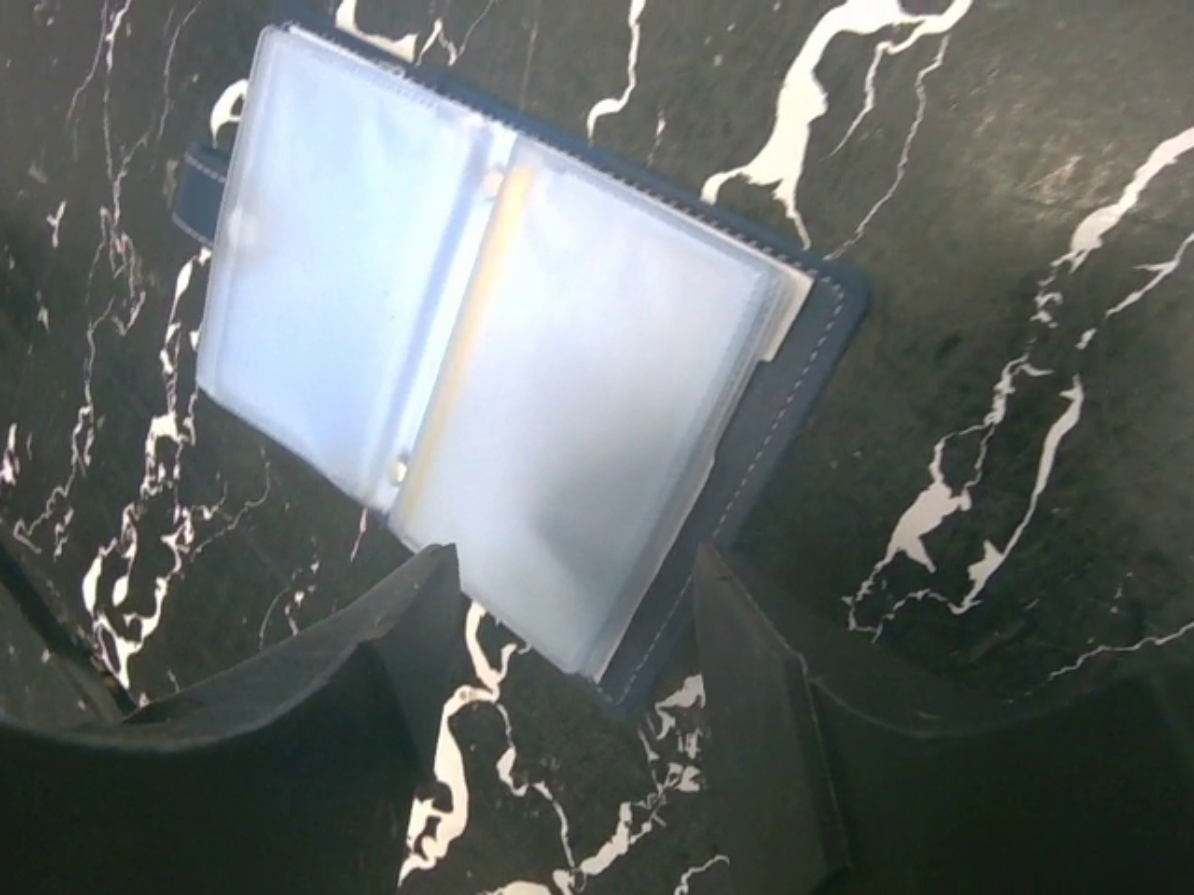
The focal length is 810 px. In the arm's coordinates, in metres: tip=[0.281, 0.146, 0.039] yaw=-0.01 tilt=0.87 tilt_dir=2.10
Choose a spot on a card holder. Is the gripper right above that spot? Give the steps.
Card holder: at (504, 330)
Spot straight below the gripper: (620, 537)
Offset right in the picture ≈ -0.025 m
Offset up in the picture ≈ 0.042 m
Picture right, in the arm's axes = (cos(yaw), sin(yaw)) = (cos(-0.01), sin(-0.01)) = (1.000, -0.010)
Picture up, in the arm's axes = (-sin(yaw), cos(yaw)) = (0.010, 1.000)
Move = offset right * picture right + offset up * picture up = -0.025 * (1.000, -0.010) + 0.042 * (0.010, 1.000) = (-0.025, 0.042) m
New position = tip + move = (0.281, 0.146) + (-0.025, 0.042) = (0.256, 0.188) m
Length of the move = sqrt((-0.025)^2 + 0.042^2) = 0.049 m
Lined up (within 0.02 m)? 0.049 >= 0.02, so no
